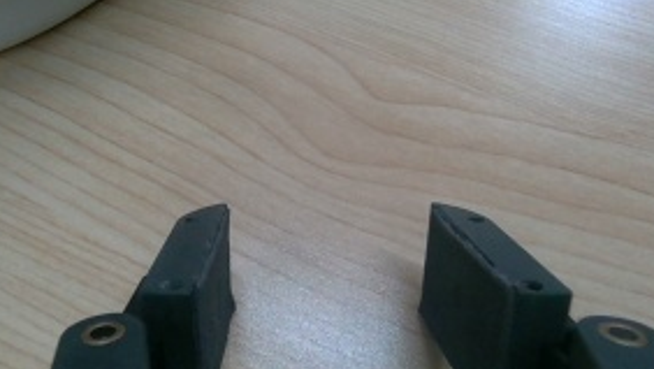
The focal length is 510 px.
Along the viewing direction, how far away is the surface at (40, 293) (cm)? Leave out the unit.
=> 10.6
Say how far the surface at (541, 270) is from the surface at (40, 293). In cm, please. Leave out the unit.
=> 10.0
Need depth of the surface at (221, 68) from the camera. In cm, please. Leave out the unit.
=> 15.0
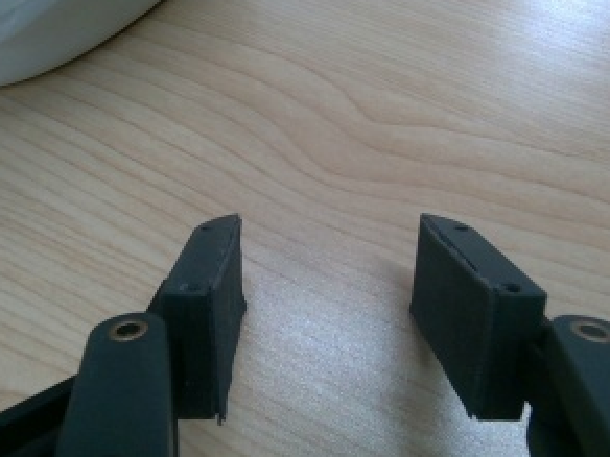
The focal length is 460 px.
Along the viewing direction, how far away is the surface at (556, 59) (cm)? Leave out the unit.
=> 16.0
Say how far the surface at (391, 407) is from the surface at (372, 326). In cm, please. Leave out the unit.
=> 1.9
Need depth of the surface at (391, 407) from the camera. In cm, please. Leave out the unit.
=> 9.9
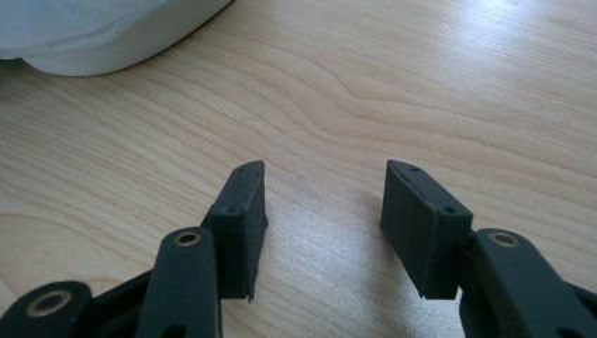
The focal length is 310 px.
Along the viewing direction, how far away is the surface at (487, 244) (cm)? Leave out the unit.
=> 6.1
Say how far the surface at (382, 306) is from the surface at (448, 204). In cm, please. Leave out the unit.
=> 4.5
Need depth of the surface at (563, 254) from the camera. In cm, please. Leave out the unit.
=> 10.4
